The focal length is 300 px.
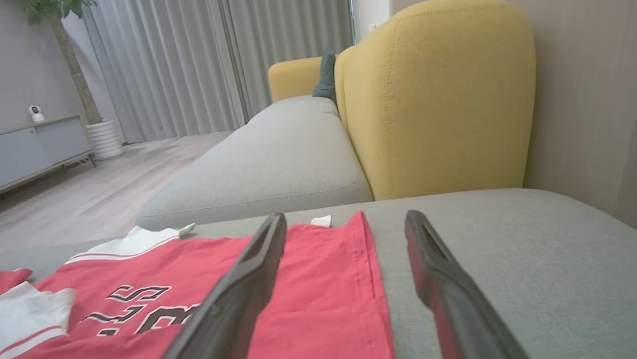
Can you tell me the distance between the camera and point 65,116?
2.666m

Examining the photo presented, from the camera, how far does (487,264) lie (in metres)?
0.283

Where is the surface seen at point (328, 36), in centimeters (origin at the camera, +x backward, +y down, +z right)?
(-353.6, -166.1, 12.8)

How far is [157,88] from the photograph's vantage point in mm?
3767

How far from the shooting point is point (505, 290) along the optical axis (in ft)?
0.813

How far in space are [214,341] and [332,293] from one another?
0.729 feet

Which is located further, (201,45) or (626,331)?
(201,45)

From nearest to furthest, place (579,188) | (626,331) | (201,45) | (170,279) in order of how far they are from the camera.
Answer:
(626,331)
(170,279)
(579,188)
(201,45)

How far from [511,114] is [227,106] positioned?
3.687m

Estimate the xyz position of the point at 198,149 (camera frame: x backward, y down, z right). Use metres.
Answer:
(-3.037, -0.294, -1.187)

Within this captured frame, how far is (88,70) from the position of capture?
350.8cm

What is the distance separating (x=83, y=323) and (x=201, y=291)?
0.115 metres

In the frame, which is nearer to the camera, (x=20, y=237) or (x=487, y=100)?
(x=487, y=100)

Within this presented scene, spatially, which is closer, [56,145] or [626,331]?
[626,331]

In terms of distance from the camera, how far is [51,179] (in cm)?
274.2

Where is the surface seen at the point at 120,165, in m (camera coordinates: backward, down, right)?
(-2.851, -0.125, -1.827)

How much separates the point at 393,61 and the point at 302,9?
3412 millimetres

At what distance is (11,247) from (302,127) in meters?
1.567

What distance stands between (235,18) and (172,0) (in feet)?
2.272

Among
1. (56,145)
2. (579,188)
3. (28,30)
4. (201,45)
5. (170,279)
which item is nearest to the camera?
(170,279)

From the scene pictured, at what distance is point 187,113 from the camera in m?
3.855

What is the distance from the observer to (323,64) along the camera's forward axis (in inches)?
96.03

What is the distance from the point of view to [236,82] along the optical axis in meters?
3.694
